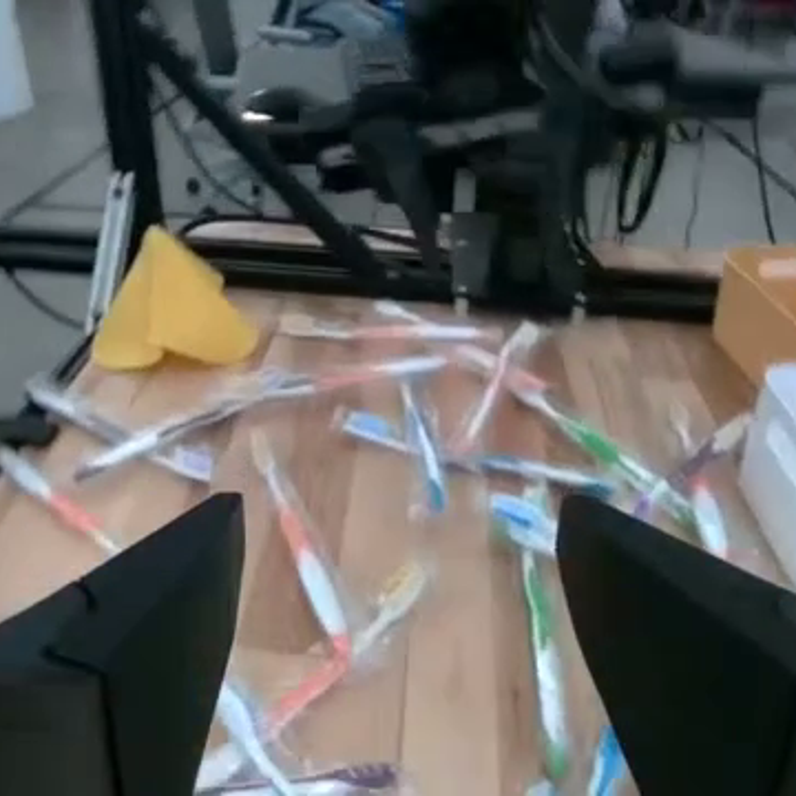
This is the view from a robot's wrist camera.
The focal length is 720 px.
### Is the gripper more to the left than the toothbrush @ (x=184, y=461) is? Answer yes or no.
No

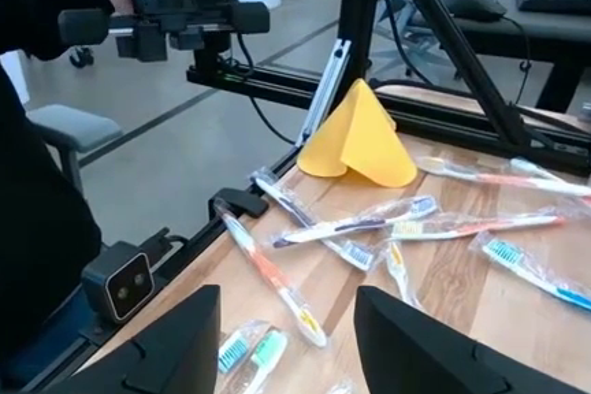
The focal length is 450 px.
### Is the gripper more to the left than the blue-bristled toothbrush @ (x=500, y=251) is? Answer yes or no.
Yes

